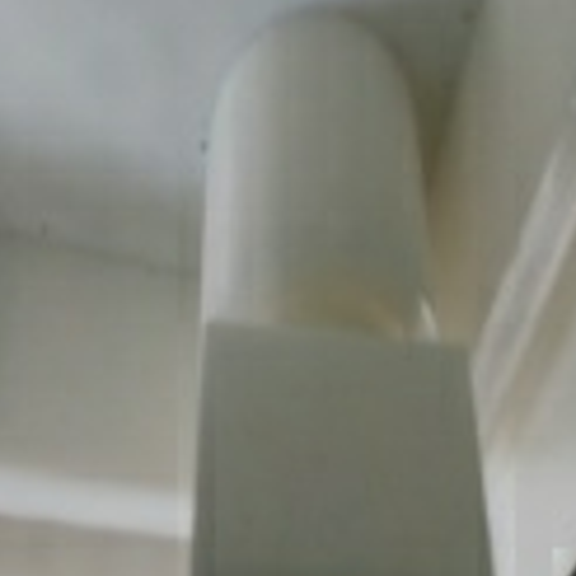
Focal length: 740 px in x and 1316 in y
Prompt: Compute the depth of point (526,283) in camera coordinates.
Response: Roughly 95mm.

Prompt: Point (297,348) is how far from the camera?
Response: Roughly 83mm.

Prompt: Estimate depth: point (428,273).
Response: Roughly 99mm.

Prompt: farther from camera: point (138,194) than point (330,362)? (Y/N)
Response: Y.

